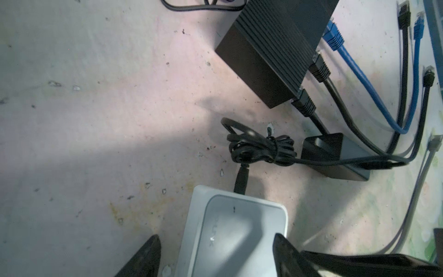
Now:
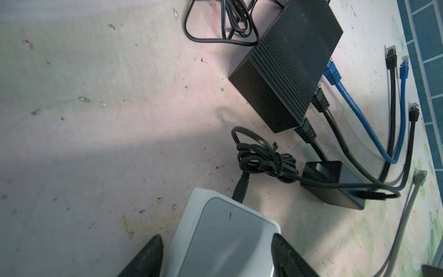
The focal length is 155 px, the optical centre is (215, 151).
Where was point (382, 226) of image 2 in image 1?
[389, 200]
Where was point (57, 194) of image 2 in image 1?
[38, 184]
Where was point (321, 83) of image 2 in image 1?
[321, 49]
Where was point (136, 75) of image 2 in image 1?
[110, 53]
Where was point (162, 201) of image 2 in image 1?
[150, 186]
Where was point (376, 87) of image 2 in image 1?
[386, 51]
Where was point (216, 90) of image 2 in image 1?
[202, 65]
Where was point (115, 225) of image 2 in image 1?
[103, 212]
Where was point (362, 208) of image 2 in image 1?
[366, 179]
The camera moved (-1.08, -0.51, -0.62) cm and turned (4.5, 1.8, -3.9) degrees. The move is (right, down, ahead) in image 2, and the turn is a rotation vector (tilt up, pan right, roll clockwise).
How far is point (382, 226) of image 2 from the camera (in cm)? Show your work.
In image 1: (389, 200)
Lens distortion: small, but non-square pixels can throw off triangulation
Depth by eye: about 23.8 cm
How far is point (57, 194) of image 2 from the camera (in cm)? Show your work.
In image 1: (38, 184)
Lens distortion: small
Without the rotation = (38, 184) rotated by (-4.5, -1.8, 3.9) degrees = (21, 185)
Parallax in x = 21 - 57 = -36 px
Pixels from centre = 21 - 215 = -194 px
Depth = (focal length * move right - pixels from centre * move ahead) / parallax = (155 * (-1.08) - (-194) * (-0.62)) / (-36) = (-167.4 - 120.28) / (-36) = -287.68 / (-36) = 8.0 cm
